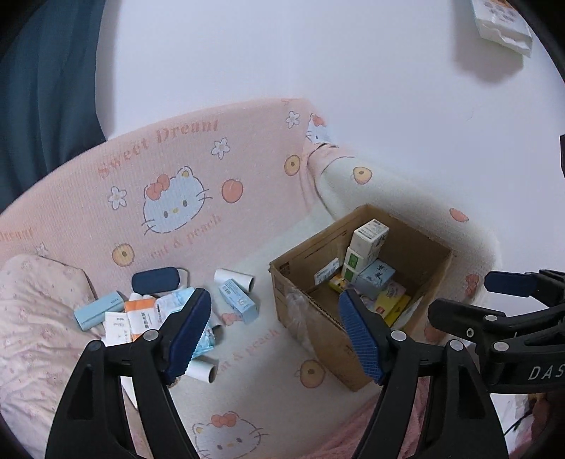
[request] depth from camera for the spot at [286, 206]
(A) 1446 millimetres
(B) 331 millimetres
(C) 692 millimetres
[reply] (C) 692 millimetres
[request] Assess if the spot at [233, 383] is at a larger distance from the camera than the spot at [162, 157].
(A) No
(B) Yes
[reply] (A) No
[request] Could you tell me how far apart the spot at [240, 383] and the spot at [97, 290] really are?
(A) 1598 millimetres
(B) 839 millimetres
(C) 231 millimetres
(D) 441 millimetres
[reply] (D) 441 millimetres
